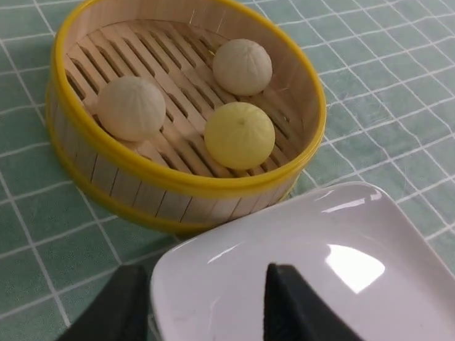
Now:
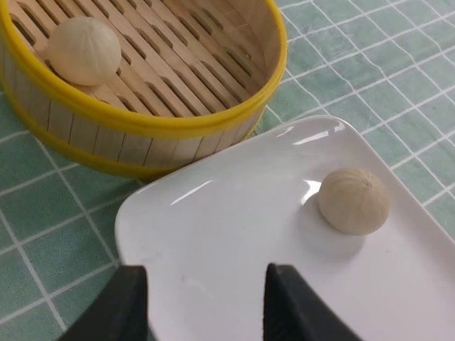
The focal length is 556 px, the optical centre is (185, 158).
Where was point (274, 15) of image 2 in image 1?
[313, 81]
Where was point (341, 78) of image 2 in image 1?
[376, 144]
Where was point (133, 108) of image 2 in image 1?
[174, 166]
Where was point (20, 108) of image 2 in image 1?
[66, 159]
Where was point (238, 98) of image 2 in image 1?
[275, 161]
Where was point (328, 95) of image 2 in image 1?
[363, 162]
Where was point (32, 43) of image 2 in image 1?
[82, 97]
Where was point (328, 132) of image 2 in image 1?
[364, 199]
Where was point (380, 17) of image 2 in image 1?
[418, 85]
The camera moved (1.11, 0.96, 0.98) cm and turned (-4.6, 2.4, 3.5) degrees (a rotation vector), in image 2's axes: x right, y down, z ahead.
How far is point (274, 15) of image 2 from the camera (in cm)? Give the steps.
Same point in image 1: (313, 81)
Lens distortion: small
Without the rotation = (313, 81) rotated by (4.6, -2.4, -3.5) degrees = (284, 29)
Shift in y = 29 - 15 = 14 px
Pixels from centre = 29 - 158 = -129 px
Depth = (focal length * move down - pixels from centre * move ahead) / shift = (556 * 0.96 - (-129) * 0.98) / 14 = (533.76 - (-126.42)) / 14 = 660.18 / 14 = 47.2 cm
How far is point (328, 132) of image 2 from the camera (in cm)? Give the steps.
Same point in image 1: (364, 199)
Lens distortion: small
Without the rotation = (364, 199) rotated by (4.6, -2.4, -3.5) degrees = (339, 144)
Shift in y = 144 - 132 = 12 px
Pixels from centre = 144 - 158 = -14 px
Depth = (focal length * move down - pixels from centre * move ahead) / shift = (556 * 0.96 - (-14) * 0.98) / 12 = (533.76 - (-13.72)) / 12 = 547.48 / 12 = 45.6 cm
